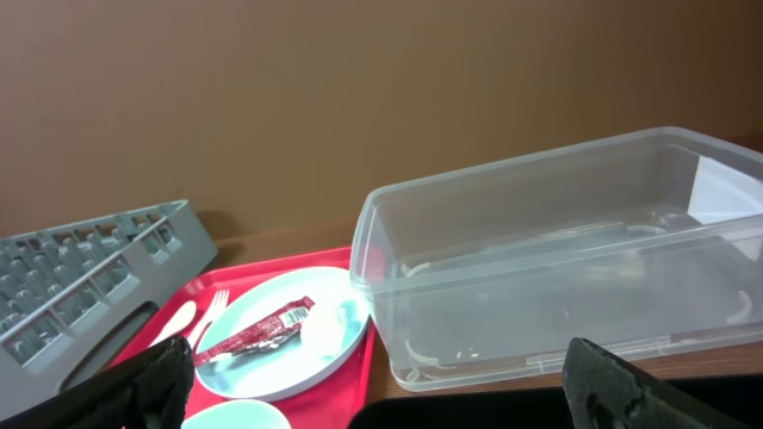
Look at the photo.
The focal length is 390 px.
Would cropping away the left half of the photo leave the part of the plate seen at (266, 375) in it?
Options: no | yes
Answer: no
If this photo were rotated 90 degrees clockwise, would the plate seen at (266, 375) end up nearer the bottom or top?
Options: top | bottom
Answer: top
